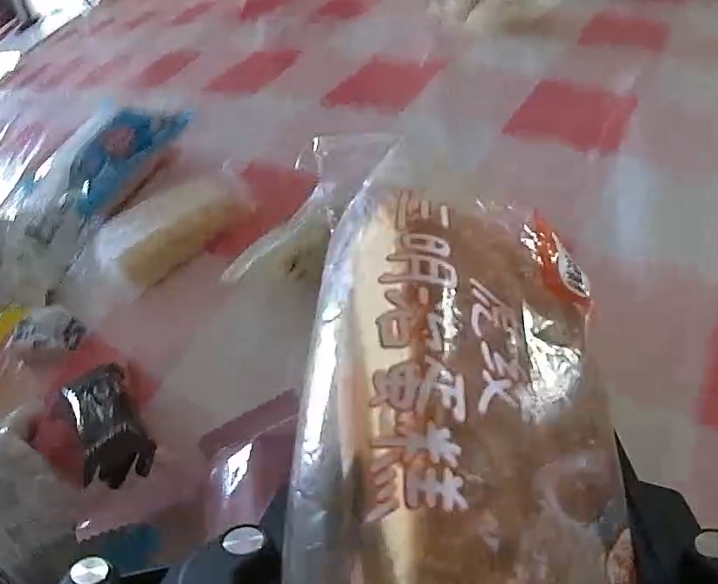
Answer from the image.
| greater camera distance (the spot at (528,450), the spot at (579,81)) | The spot at (579,81). |
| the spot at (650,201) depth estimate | 18.0 cm. |
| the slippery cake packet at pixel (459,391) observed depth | 8.3 cm. |
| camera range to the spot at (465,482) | 7.4 cm. |
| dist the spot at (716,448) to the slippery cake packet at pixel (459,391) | 8.9 cm. |
